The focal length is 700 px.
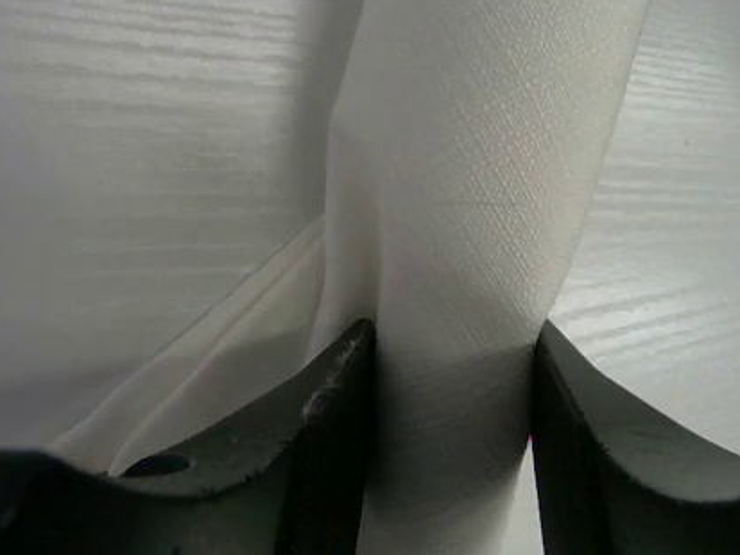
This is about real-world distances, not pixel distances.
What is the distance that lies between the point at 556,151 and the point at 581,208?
0.014 m

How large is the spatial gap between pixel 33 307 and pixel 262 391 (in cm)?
4.5

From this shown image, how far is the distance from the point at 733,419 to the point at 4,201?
223 mm

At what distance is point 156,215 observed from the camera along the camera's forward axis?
131 mm

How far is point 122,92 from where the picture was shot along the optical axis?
12.5 cm

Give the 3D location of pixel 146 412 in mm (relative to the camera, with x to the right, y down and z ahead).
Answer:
(-41, 25, 137)

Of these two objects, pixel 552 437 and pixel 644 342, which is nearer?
pixel 552 437

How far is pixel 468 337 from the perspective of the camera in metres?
0.128

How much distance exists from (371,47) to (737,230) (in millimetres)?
146

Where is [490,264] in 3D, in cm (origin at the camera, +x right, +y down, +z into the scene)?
(2.2, -0.2, 12.4)

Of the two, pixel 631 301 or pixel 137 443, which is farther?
pixel 631 301

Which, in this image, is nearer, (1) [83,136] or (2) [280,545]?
(2) [280,545]

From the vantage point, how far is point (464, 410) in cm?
13.2

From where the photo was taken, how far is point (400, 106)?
0.127m

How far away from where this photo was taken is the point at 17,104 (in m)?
0.118

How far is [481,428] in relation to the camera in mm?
134

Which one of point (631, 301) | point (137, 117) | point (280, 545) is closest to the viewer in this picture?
point (280, 545)

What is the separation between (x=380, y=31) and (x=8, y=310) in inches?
3.18

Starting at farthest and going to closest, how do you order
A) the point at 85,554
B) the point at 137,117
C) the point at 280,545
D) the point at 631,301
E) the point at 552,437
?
the point at 631,301 → the point at 137,117 → the point at 552,437 → the point at 280,545 → the point at 85,554

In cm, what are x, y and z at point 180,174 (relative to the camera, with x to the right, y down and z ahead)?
(-3.4, -1.9, 13.2)

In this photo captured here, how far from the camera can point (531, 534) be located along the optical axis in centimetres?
19.2

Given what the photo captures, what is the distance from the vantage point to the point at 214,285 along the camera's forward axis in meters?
0.138
